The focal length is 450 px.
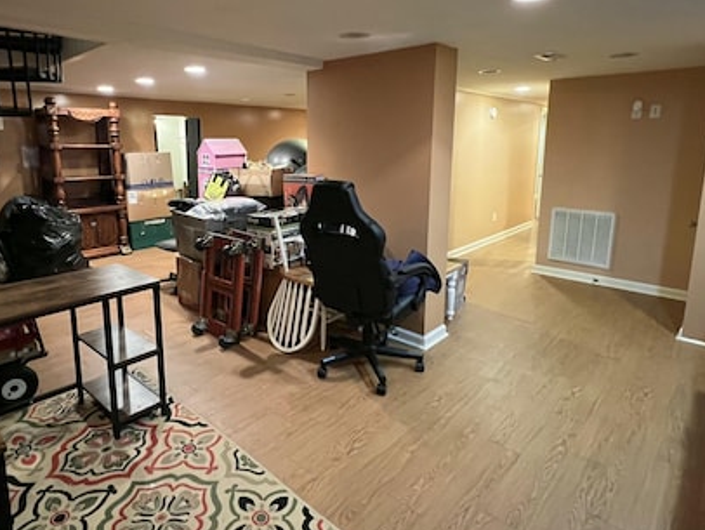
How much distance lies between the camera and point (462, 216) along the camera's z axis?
5.91m

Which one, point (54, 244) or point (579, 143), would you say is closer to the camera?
point (54, 244)

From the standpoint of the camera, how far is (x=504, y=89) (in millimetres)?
5452

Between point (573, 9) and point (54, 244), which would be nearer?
point (573, 9)

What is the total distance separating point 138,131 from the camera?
570cm

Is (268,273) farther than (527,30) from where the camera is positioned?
Yes

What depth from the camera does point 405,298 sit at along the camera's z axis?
2.96 meters

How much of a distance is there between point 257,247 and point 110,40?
167 centimetres

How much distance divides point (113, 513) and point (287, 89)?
4.60m

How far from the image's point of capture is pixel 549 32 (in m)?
2.69

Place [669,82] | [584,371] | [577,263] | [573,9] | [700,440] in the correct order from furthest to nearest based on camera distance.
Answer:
1. [577,263]
2. [669,82]
3. [584,371]
4. [700,440]
5. [573,9]

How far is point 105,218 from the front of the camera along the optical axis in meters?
5.49

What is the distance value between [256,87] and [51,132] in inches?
98.4

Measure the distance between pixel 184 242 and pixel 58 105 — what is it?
110 inches

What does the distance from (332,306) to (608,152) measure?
3622 millimetres

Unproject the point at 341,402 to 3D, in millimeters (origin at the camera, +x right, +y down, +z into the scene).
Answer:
(-95, 787, 2740)

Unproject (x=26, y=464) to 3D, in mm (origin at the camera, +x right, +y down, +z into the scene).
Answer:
(-1563, 945, 2048)

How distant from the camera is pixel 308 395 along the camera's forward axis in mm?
2788

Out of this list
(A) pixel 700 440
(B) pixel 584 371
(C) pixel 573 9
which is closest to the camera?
(C) pixel 573 9

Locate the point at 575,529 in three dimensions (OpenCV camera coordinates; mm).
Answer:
(860, 1032, 2042)

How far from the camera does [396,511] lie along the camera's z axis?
6.66ft

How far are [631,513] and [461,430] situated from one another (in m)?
0.74

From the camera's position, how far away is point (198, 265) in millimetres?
3816
